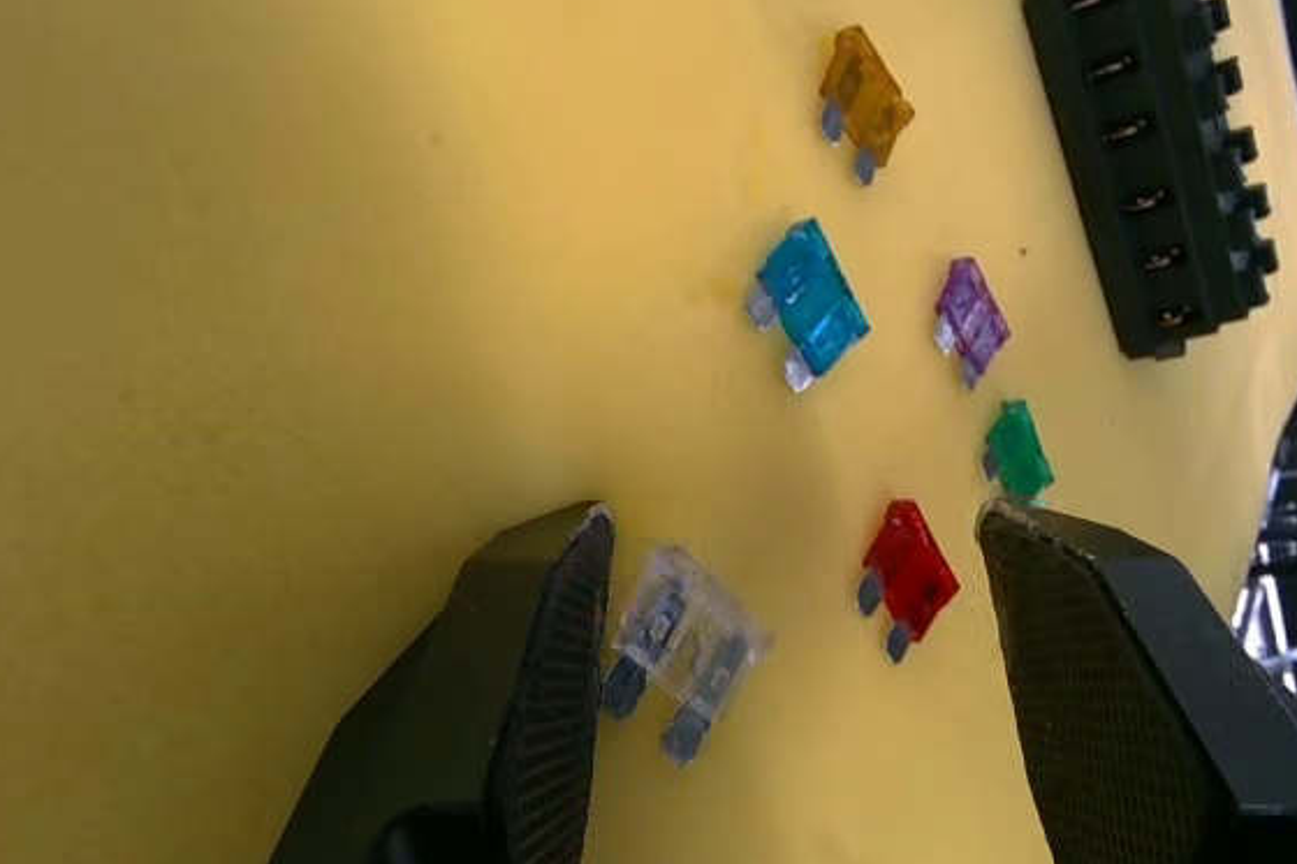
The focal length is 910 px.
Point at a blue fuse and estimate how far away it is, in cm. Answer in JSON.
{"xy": [800, 290], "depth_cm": 12.3}
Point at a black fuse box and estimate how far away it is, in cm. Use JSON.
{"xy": [1124, 28], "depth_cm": 20.7}
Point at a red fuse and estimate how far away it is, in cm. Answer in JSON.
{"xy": [909, 577], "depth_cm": 13.7}
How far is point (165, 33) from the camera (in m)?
0.071
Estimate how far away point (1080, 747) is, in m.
0.074
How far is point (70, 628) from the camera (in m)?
0.063
